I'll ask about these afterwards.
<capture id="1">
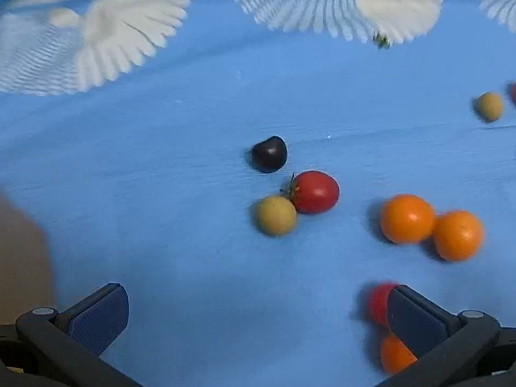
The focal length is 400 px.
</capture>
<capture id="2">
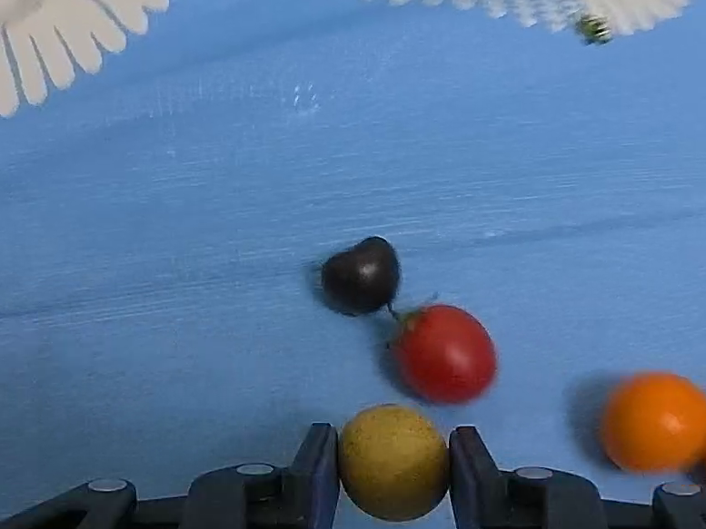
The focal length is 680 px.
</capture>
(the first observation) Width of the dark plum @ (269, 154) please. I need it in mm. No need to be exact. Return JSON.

{"answer_mm": 29}

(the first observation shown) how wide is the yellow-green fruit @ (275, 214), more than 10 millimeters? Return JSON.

{"answer": true}

